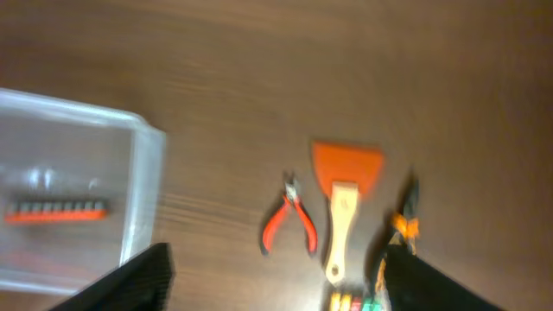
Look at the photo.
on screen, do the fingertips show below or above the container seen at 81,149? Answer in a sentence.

In the photo, the fingertips are below the container seen at 81,149.

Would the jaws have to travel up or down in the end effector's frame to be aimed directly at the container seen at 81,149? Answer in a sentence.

In the tool frame, pointing straight at the container seen at 81,149 requires the gripper to move down.

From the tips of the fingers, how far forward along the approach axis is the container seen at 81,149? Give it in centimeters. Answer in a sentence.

Along the gripper's pointing direction, the container seen at 81,149 lies ahead of the fingertips by 26.4 cm.

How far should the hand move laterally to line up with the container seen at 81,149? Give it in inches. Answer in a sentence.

I need to move sideways to line up with the container seen at 81,149, and the move is 10.1 in to the left.

